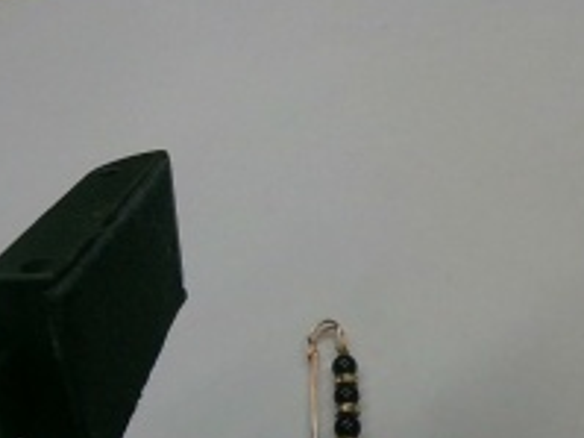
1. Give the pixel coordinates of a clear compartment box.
I can't see the clear compartment box here.
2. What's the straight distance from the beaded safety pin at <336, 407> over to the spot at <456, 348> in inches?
1.7 in.
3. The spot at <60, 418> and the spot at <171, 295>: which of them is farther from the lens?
The spot at <171, 295>.
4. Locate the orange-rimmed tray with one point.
No orange-rimmed tray in view, so I can't say.
